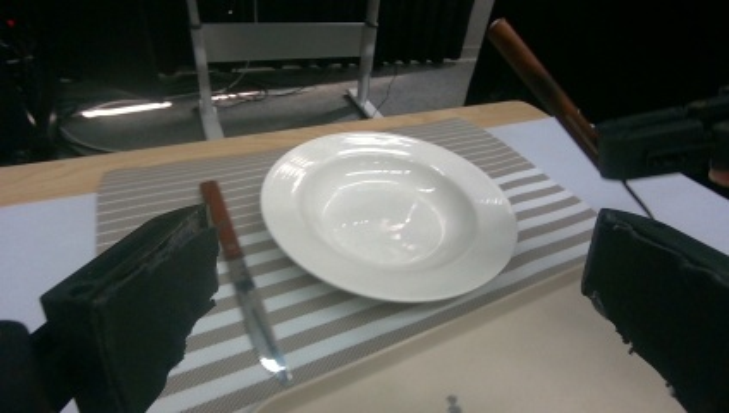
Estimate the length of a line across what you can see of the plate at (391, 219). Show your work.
True size: about 20.2 cm
Edge pixels: (264, 186), (513, 248)
Size in the image = sqrt((513 - 264)^2 + (248 - 186)^2) = 257 px
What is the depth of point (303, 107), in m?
1.877
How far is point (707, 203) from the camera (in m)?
0.438
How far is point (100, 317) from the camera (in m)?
0.055
